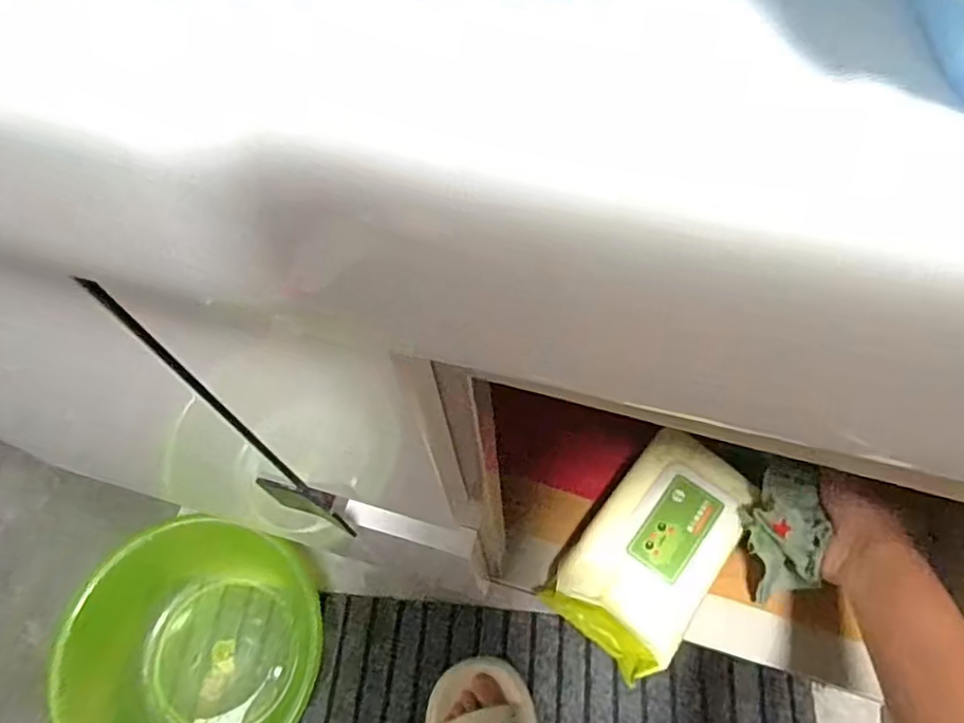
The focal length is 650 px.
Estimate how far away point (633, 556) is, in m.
0.465
